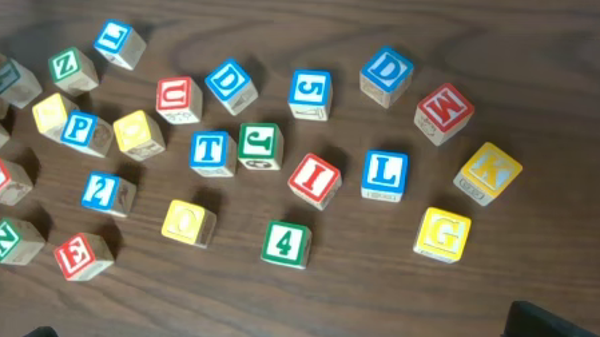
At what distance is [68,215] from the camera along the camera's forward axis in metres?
0.383

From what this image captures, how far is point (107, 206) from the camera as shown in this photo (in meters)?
0.346

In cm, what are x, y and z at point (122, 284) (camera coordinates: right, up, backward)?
(-15.3, -9.9, -35.7)

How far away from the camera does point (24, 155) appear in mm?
408

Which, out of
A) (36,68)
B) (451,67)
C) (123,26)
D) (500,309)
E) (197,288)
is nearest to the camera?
(500,309)

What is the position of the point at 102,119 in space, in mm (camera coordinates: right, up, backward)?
(-177, 44, -379)

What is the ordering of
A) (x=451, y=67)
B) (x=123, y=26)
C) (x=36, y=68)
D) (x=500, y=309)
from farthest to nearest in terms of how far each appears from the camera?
(x=36, y=68) → (x=123, y=26) → (x=451, y=67) → (x=500, y=309)

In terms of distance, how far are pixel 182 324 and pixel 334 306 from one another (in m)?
0.124

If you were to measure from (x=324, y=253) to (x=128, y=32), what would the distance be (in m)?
0.265

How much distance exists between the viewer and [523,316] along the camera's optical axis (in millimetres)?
89

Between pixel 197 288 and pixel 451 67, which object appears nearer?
pixel 197 288

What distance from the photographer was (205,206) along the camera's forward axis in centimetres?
36.7

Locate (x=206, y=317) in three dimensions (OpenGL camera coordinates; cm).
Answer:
(-7.6, -12.0, -33.9)

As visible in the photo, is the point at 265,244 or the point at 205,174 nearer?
the point at 265,244

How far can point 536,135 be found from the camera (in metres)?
0.347

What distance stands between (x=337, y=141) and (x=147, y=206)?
0.574ft

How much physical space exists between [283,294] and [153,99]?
0.218 metres

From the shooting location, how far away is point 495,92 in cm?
36.1

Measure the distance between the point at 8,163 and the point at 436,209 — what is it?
0.372m

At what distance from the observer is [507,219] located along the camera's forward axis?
331mm

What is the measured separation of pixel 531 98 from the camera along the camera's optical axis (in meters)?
0.356

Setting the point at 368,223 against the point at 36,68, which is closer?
the point at 368,223

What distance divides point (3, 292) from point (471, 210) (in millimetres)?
410
